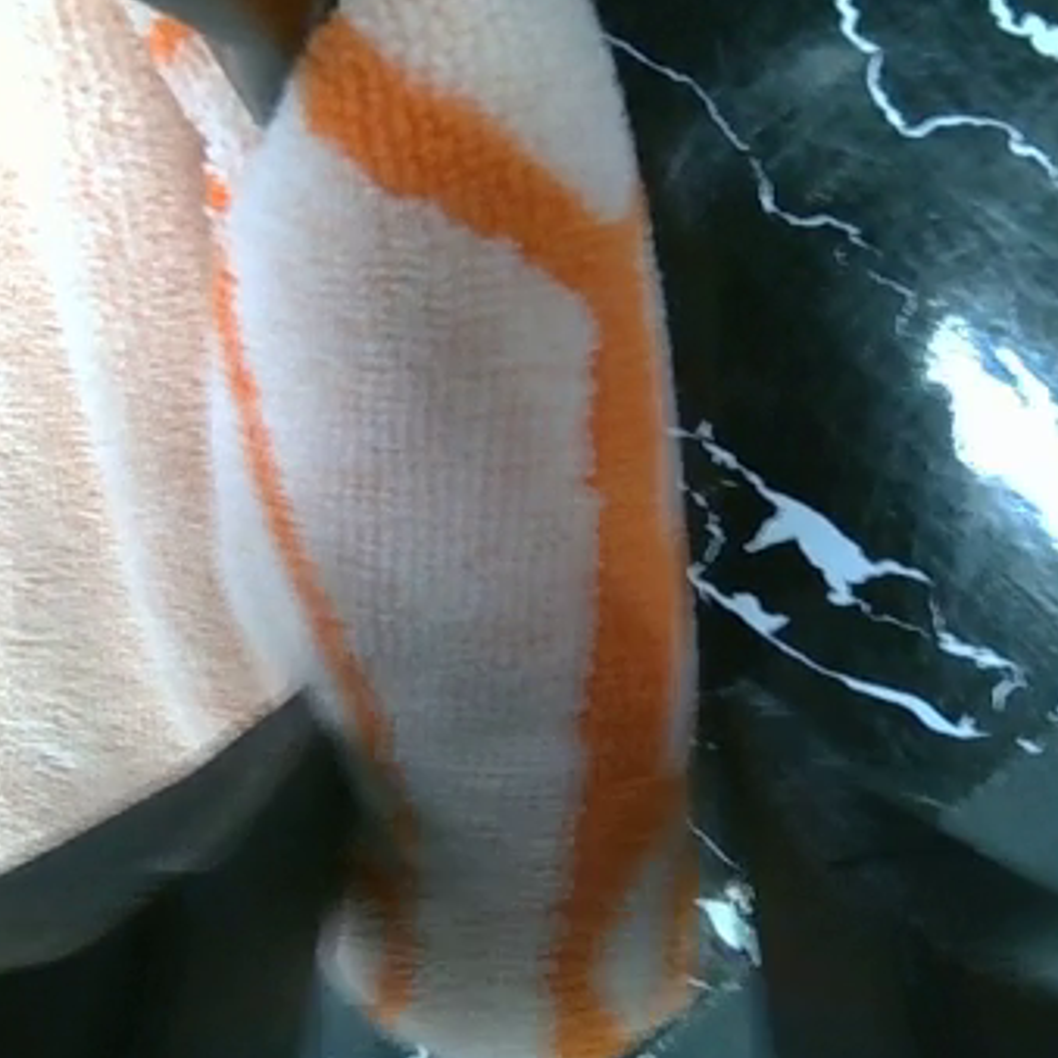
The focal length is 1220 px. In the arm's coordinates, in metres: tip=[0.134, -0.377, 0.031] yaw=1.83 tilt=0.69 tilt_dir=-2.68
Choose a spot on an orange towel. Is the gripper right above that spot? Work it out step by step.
Orange towel: at (469, 594)
Where the gripper would land: (538, 730)
Error right in the image ≈ -0.002 m
Error up in the image ≈ 0.022 m
Image right, in the arm's axes = (cos(yaw), sin(yaw)) = (cos(1.83), sin(1.83)) = (-0.256, 0.967)
Image up, in the arm's axes = (-sin(yaw), cos(yaw)) = (-0.967, -0.256)
Move = error right × image right + error up × image up = -0.002 × (-0.256, 0.967) + 0.022 × (-0.967, -0.256) = (-0.021, -0.008) m
Target = tip + move = (0.134, -0.377) + (-0.021, -0.008) = (0.113, -0.385) m
Length of the move = √((-0.021)² + (-0.008)²) = 0.022 m
Lined up (within 0.02 m)? 0.022 ≥ 0.02, so no
